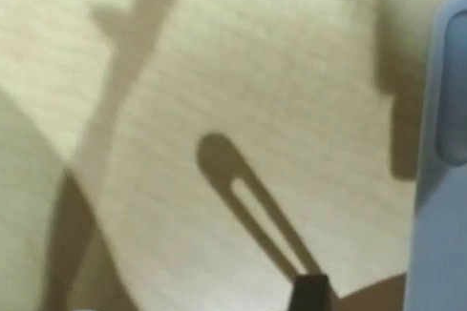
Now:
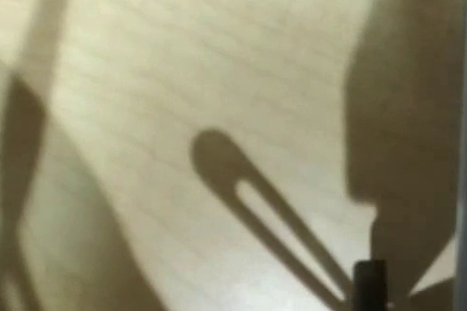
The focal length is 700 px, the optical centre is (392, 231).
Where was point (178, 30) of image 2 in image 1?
[165, 91]
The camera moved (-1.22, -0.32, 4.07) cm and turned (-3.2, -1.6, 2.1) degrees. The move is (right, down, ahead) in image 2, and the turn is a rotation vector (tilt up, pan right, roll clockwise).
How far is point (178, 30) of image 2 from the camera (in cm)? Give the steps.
In image 1: (165, 91)
Lens distortion: small
With the camera's turn undone = (165, 91) rotated by (3.2, 1.6, -2.1) degrees = (178, 59)
Disparity in y = 59 − 30 = 29 px
Pixels from centre = 59 − 231 = -172 px
Depth = (focal length × move down − pixels from centre × move ahead) ÷ disparity = (700 × (-0.32) − (-172) × 4.07) ÷ 29 = (-224 − (-700.04)) ÷ 29 = 476.04 ÷ 29 = 16.4 cm
